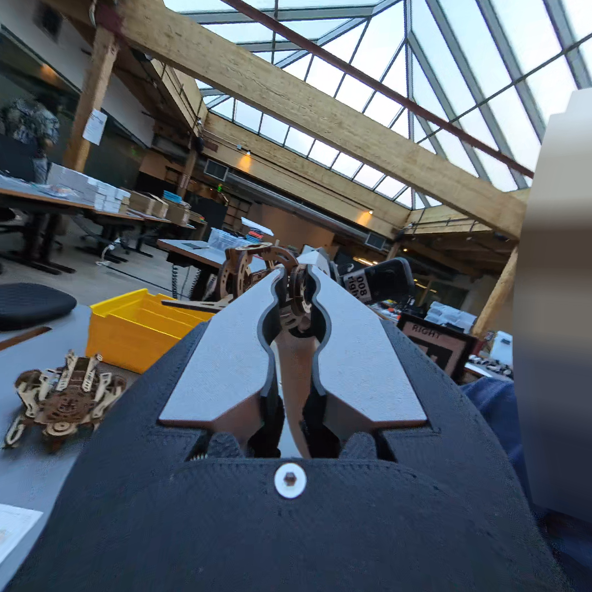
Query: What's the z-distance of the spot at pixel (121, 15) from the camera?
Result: Somewhere near 3.51 metres.
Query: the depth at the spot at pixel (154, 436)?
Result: 0.06 metres, roughly.
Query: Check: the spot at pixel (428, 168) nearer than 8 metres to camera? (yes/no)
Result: yes
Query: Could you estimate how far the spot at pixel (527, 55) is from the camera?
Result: It's about 4.16 metres away.
